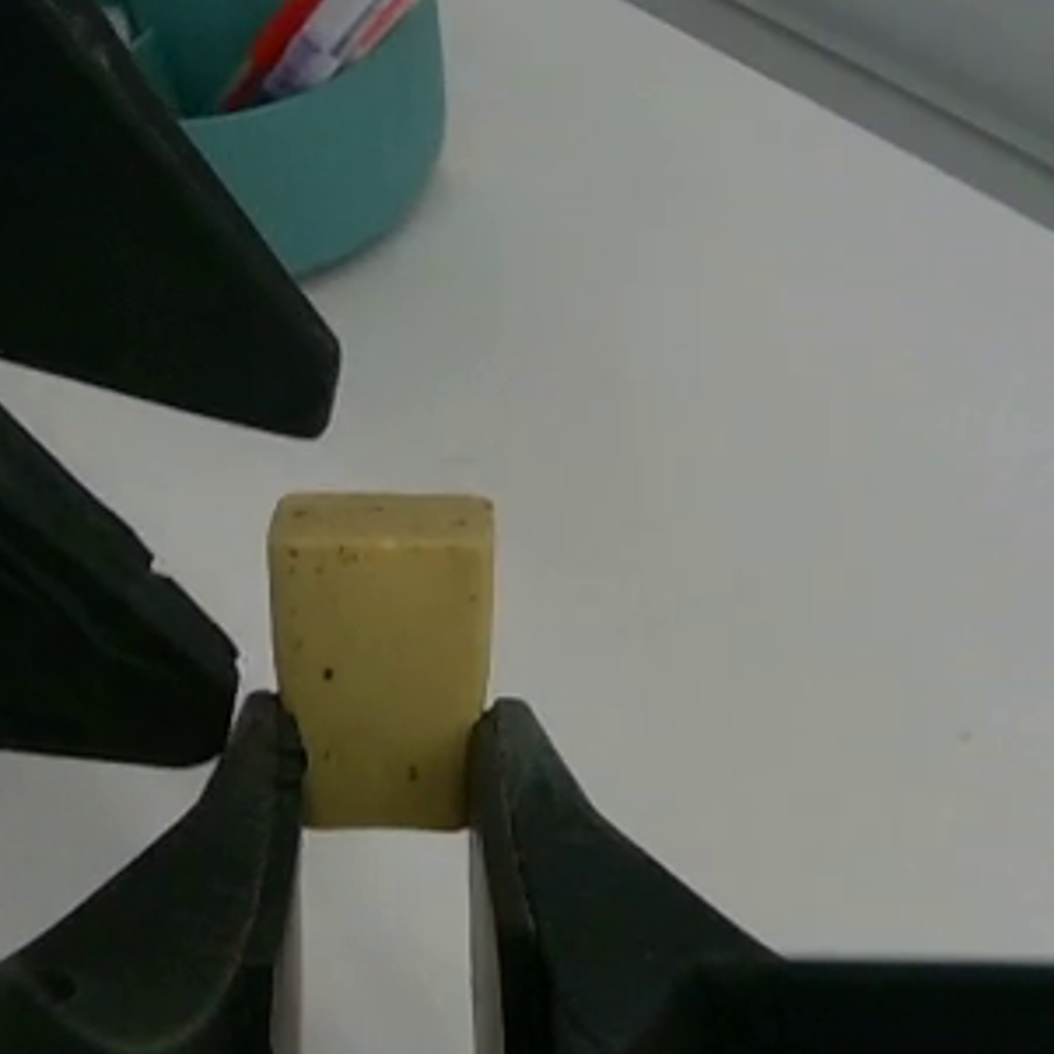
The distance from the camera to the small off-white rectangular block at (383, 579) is 13 centimeters.
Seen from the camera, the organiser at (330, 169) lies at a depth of 47 centimeters.
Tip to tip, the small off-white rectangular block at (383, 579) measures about 3 centimeters.
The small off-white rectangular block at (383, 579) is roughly 2 centimeters across.
